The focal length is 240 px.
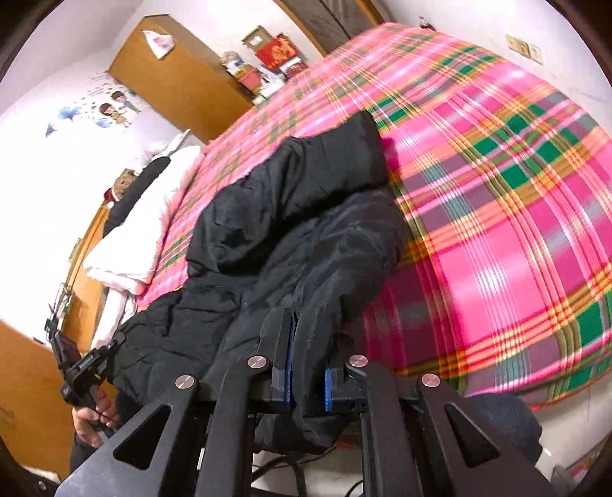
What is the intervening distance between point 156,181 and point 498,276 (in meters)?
1.365

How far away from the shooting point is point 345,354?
0.087 meters

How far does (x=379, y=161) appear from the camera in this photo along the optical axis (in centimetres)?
29.2

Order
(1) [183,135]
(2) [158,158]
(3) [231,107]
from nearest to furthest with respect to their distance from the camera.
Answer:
(2) [158,158], (1) [183,135], (3) [231,107]

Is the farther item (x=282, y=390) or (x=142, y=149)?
(x=142, y=149)

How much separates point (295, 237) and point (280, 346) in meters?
0.274

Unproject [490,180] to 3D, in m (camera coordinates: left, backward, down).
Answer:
(-0.240, -0.218, -0.099)

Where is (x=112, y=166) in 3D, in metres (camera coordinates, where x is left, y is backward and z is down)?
(1.630, -1.382, -0.774)

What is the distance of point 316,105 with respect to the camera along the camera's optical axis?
2.116 ft

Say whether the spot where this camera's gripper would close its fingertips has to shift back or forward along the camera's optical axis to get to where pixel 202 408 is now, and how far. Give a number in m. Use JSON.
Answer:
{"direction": "back", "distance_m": 0.067}

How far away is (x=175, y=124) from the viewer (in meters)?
2.087

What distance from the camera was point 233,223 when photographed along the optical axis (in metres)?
0.389

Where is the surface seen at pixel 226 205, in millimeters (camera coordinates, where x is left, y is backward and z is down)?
(142, -404, -94)

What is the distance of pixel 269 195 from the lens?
365 millimetres

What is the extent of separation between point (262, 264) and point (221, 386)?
1.071 ft

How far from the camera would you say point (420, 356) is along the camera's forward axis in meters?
0.208

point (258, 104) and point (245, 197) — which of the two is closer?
point (245, 197)

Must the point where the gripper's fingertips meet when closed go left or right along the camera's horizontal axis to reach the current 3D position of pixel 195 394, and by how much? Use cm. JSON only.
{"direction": "left", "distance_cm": 3.7}

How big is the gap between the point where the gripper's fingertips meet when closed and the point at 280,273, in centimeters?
21.3

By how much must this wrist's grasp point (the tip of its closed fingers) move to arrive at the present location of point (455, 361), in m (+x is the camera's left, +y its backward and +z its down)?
(-0.151, -0.054, 0.068)

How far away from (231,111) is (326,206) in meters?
2.454

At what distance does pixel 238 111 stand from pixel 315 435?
106.50 inches

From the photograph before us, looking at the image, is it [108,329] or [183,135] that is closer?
[108,329]

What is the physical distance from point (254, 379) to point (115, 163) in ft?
7.435

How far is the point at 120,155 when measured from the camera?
146.5 cm

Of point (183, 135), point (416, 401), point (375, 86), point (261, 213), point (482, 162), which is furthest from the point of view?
point (183, 135)

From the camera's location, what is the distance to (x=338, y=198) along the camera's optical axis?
321 mm
